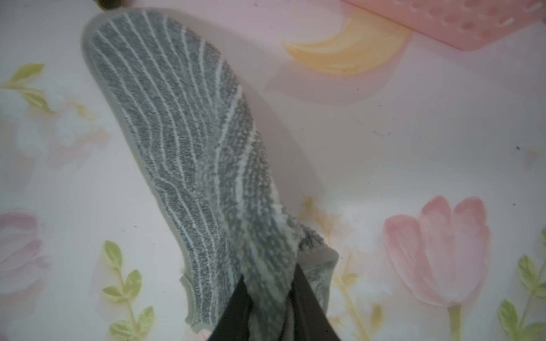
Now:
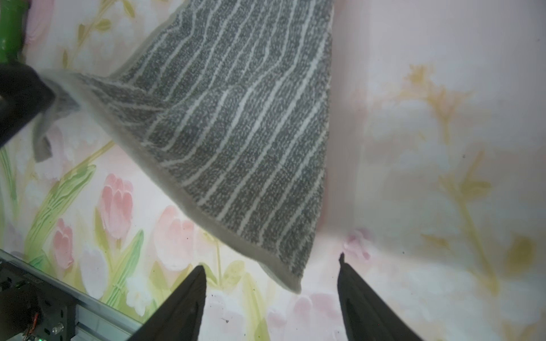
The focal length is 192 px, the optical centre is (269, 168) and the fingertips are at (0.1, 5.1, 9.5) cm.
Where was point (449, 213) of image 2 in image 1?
[338, 298]
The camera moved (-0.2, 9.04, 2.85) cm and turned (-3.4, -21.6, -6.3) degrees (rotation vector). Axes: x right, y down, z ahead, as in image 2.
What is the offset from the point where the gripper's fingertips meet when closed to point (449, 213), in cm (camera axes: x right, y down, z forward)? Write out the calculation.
In image 1: (338, 298)
Lens distortion: small
Corrected for the turn = (338, 298) rotated by (3.4, 21.6, 6.3) degrees = (413, 321)
Shift in y = 321 - 213 = 108 px
Pixels from centre = 321 - 168 = 153 px
Depth = (focal length × move down - pixels from centre × move ahead) / shift = (192 × 9.04 - 153 × 2.85) / 108 = (1735.68 - 436.05) / 108 = 1299.63 / 108 = 12.0 cm
Right of the camera ≈ 11.3 cm
Down from the camera ≈ 2.6 cm
From the fingertips = (right, down, depth) - fingertips = (11.3, 2.6, 12.0) - (0.1, 5.1, 9.5) = (11.2, -2.5, 2.5) cm
Between the fingers? no
